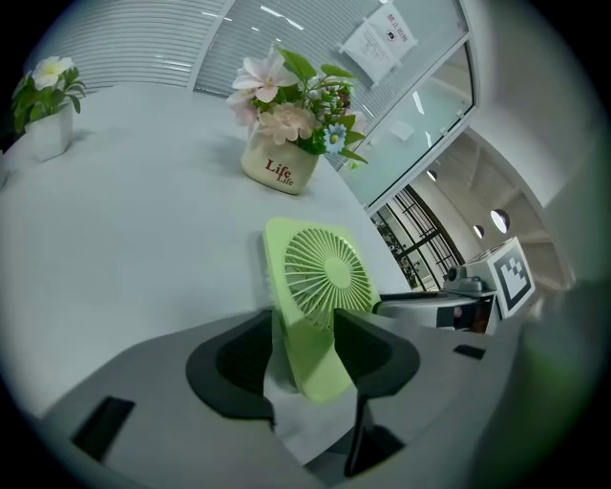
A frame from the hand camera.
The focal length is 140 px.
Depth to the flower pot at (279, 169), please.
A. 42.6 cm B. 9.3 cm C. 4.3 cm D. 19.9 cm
D
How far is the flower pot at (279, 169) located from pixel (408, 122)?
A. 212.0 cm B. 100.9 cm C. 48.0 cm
A
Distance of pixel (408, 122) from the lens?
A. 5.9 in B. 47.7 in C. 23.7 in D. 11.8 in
B
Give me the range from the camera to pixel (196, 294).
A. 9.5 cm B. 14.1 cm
A
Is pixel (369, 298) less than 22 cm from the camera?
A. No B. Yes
B
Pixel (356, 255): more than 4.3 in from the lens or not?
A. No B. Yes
B
